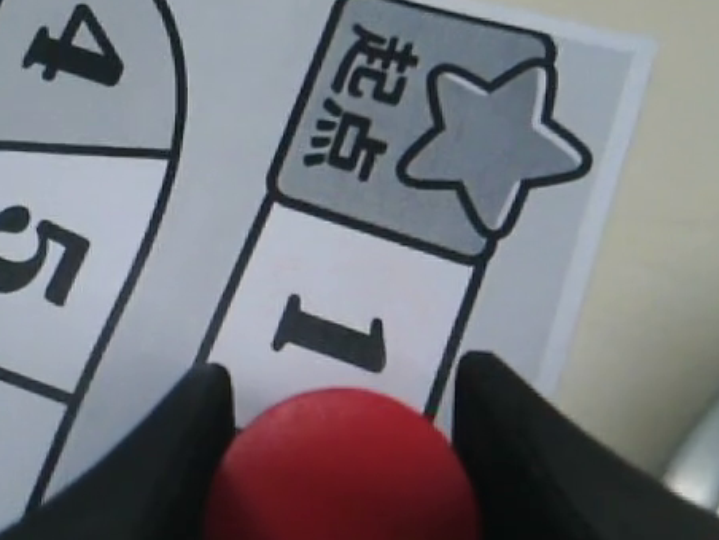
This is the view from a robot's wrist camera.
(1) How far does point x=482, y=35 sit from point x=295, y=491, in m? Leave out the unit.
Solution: 0.114
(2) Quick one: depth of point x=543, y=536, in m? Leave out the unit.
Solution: 0.082
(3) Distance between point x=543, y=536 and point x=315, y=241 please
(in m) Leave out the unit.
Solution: 0.091
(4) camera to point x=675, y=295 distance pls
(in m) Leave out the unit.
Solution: 0.158
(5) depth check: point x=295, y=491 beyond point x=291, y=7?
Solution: No
